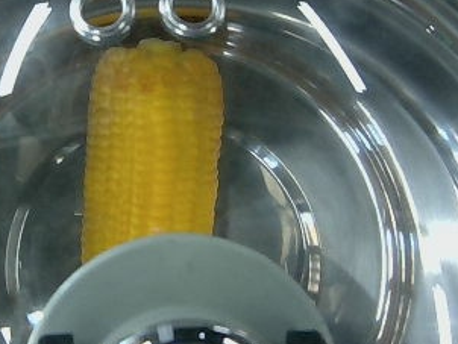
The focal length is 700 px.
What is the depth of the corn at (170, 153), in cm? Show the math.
Actual size: about 4.7 cm
Opposite edges: (87, 148), (218, 156)
Size in pixels = sqrt((218 - 87)^2 + (156 - 148)^2) = 131 px
Depth = focal length * actual size / size in pixels = 700 * 4.7 / 131 = 25.1 cm
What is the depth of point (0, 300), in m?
0.27
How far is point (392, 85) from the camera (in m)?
0.22
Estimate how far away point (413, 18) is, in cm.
20.3
